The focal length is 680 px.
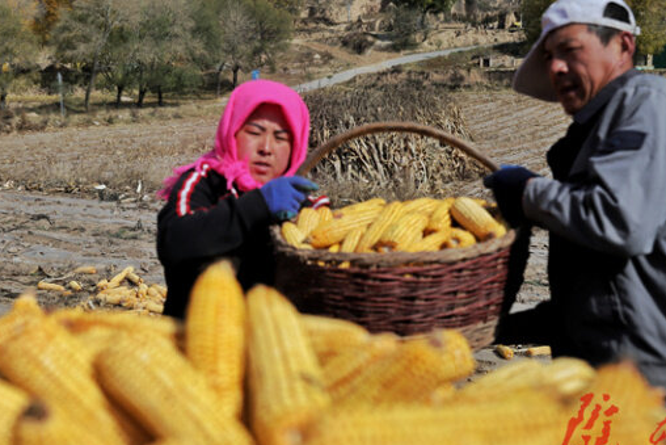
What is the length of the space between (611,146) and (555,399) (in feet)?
3.48

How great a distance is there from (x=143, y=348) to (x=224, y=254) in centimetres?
105

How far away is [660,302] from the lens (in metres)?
2.39

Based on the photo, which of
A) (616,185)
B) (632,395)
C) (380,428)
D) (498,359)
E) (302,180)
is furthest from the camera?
(498,359)

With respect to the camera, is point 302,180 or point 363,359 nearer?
point 363,359

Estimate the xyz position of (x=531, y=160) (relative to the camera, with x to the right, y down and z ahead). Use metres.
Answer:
(5.01, -1.56, 17.53)

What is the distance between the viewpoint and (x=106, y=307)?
674 centimetres

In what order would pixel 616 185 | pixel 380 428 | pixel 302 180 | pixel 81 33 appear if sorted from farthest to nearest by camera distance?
pixel 81 33 → pixel 302 180 → pixel 616 185 → pixel 380 428

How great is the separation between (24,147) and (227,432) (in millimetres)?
25072

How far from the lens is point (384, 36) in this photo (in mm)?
73394

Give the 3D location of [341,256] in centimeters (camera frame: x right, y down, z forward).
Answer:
(3, 11, 225)

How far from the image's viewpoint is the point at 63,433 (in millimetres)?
1379

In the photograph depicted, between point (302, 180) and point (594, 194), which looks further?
point (302, 180)

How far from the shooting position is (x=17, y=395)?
157cm

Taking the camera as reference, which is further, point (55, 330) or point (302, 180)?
point (302, 180)

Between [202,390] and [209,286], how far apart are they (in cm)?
34

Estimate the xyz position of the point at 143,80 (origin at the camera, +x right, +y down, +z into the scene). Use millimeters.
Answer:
(-11506, -8597, 40804)

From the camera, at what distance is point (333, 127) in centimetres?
1452

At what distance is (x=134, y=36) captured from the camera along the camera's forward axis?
135 ft

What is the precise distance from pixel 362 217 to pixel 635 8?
40546 millimetres

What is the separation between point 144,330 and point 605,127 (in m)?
1.68

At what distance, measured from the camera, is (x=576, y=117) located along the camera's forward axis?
2696 millimetres

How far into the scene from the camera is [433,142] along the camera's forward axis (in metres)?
14.2
